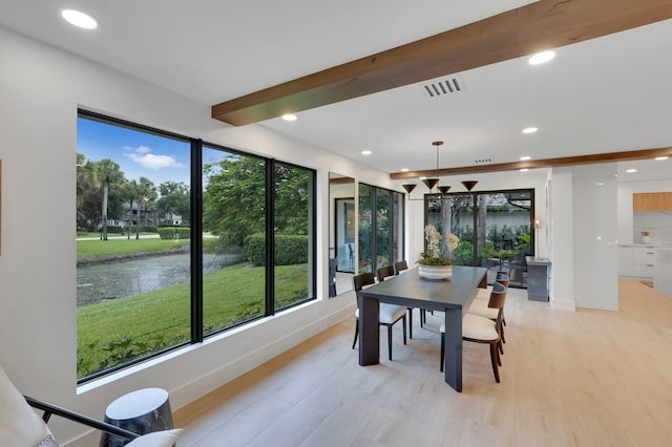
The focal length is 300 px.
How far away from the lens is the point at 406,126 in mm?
3314

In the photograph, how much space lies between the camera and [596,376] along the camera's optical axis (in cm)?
295

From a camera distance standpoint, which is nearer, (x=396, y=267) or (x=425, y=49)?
(x=425, y=49)

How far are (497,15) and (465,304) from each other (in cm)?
233

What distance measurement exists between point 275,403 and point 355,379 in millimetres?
797

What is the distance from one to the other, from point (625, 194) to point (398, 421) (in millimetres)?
9130

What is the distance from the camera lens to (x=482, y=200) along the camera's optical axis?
287 inches

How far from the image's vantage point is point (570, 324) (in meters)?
4.44

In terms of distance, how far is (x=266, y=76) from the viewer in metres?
2.16

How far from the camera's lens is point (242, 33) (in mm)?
1680

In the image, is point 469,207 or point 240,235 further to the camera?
point 469,207

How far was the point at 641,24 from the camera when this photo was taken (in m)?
1.38

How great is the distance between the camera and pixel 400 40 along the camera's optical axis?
1709 mm

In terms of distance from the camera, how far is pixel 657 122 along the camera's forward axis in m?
3.15

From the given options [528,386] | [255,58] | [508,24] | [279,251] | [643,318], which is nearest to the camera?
[508,24]

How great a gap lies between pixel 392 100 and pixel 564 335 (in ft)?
12.8

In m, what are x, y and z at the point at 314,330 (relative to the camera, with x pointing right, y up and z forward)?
(-0.29, -1.44, 4.05)

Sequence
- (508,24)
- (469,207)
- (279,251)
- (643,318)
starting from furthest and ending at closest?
(469,207)
(643,318)
(279,251)
(508,24)

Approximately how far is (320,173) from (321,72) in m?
2.28

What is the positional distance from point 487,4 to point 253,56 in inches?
52.6

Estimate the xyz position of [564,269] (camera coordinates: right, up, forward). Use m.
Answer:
(3.95, -0.79, 5.20)

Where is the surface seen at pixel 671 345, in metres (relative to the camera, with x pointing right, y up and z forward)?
(4.11, -1.50, 3.68)
